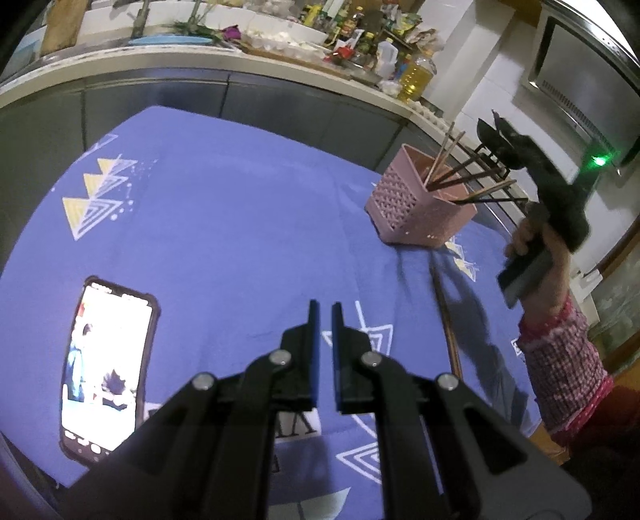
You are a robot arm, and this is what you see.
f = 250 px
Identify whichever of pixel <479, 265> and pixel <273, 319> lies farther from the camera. pixel <479, 265>
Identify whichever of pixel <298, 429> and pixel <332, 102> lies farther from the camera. pixel <332, 102>
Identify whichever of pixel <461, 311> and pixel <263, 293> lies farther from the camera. pixel <461, 311>
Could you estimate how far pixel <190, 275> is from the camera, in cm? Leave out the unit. 19.9
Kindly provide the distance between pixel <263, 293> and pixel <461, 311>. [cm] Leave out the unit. 31.0
